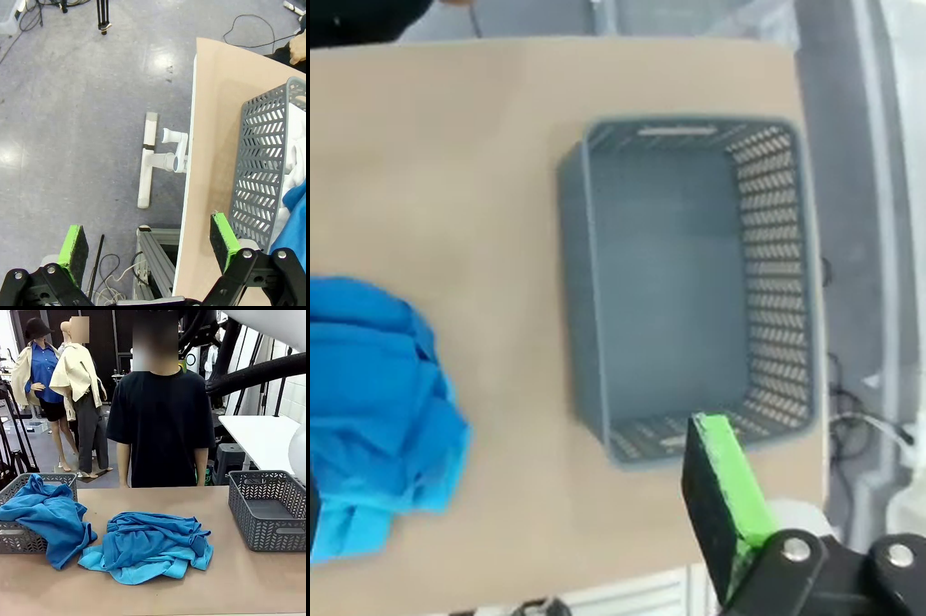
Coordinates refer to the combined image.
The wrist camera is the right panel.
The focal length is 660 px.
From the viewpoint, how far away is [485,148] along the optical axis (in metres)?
0.63

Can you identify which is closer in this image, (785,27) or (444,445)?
(444,445)

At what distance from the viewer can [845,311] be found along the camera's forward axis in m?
1.84

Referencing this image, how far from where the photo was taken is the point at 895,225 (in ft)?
6.10

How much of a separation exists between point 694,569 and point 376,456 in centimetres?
53.8

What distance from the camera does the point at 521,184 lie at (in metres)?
0.65

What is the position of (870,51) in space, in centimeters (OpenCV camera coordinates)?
(80.0, -77.1, 183.9)

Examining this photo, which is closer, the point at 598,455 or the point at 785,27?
the point at 598,455

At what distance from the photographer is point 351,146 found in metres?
0.59

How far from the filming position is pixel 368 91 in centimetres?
59.0

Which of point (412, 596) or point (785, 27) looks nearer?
point (412, 596)

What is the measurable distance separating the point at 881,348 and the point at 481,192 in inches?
62.93

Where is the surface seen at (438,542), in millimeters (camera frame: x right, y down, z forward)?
(-180, 245, 637)

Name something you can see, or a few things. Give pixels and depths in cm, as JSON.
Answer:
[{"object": "basket", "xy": [686, 286], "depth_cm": 70.8}]

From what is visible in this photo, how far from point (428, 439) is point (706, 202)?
37.9 centimetres

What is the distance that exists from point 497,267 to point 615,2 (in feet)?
3.82

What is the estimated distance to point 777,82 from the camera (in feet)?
2.43

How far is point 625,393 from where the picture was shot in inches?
27.23
